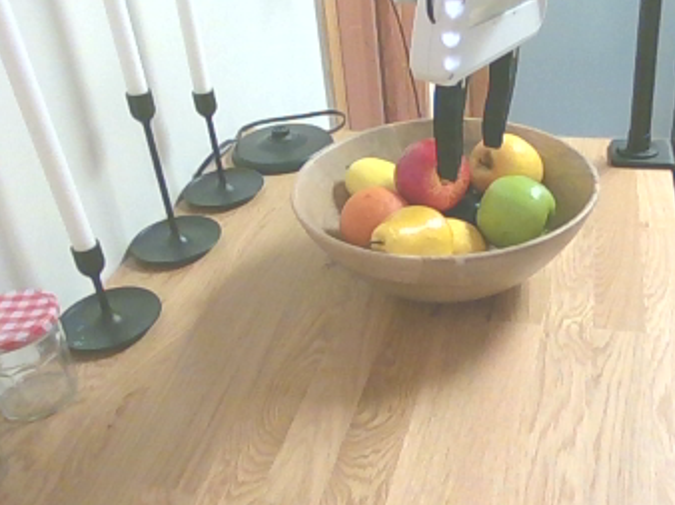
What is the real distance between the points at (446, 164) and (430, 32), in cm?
13.4
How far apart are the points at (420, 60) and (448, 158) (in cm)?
10.9
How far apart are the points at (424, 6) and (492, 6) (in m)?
0.08
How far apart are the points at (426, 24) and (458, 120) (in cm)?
9.5
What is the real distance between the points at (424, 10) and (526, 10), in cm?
14.8
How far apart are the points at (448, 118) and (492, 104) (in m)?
0.10
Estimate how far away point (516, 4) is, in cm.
67.4
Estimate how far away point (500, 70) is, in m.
0.72
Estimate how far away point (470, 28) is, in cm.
59.9
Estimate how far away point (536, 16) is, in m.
0.72
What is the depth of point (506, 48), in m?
0.68
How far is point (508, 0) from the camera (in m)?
0.66
